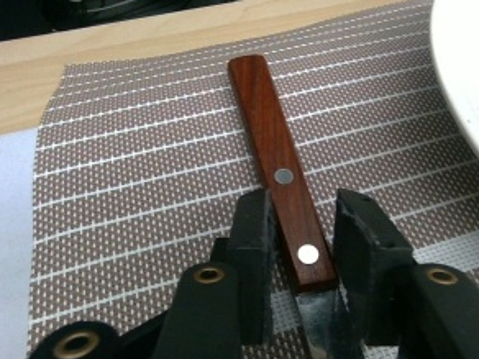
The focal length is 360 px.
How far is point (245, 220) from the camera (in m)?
0.08
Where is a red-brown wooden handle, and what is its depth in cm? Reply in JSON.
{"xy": [312, 276], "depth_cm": 8.6}
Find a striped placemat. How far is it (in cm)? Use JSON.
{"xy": [145, 168], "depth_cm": 12.8}
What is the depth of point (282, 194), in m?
0.10
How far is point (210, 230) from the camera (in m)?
0.12
